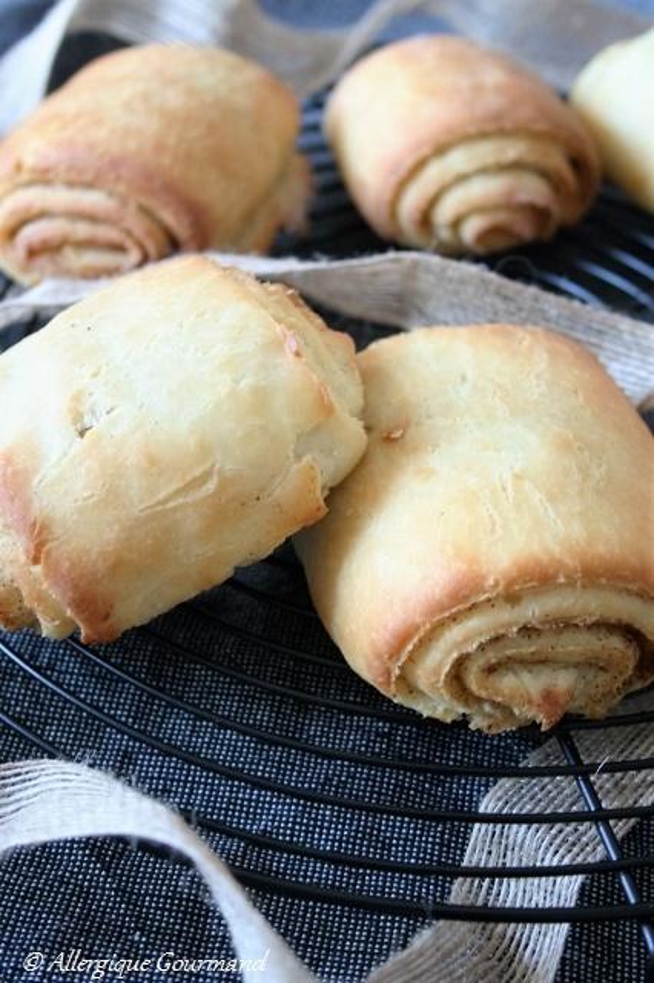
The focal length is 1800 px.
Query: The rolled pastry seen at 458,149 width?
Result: About 8.0 cm, judging by the image.
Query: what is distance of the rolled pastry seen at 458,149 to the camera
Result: About 50.6 cm from the camera.
